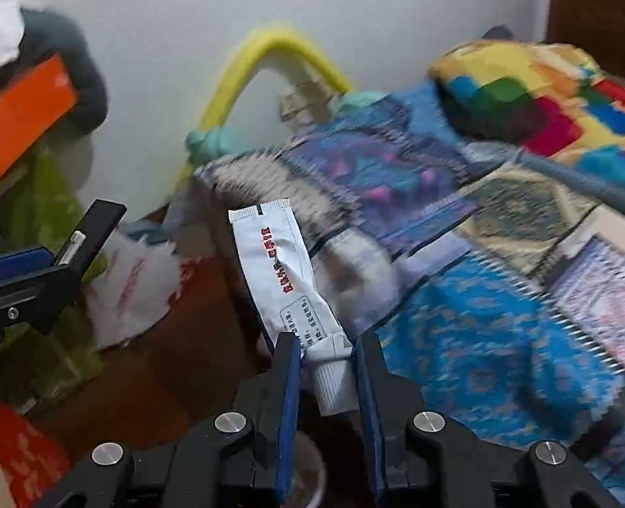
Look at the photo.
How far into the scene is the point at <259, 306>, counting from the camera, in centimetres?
Depth: 14.5 cm.
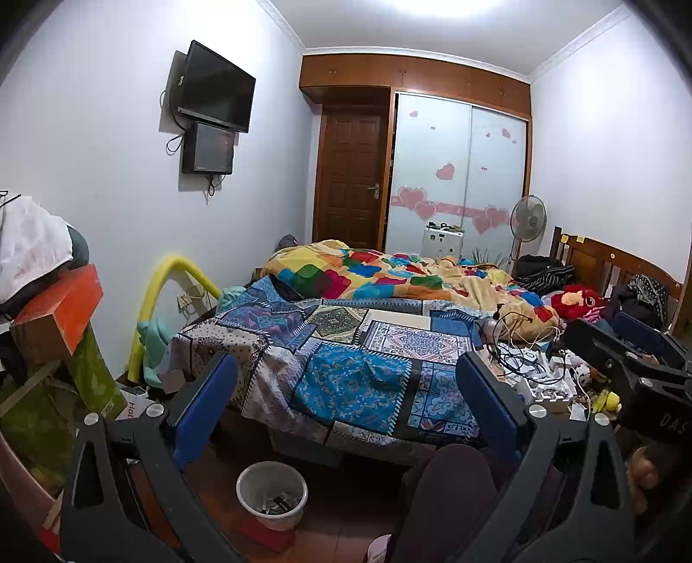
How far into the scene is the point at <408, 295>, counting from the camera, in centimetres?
Depth: 99.1 cm.
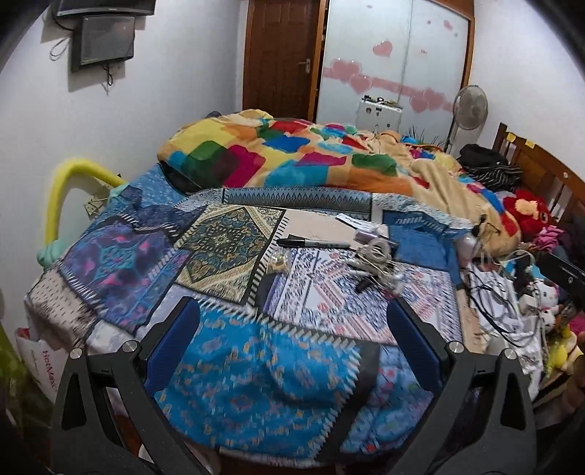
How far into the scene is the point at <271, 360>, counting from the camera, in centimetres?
Depth: 23.3 cm.
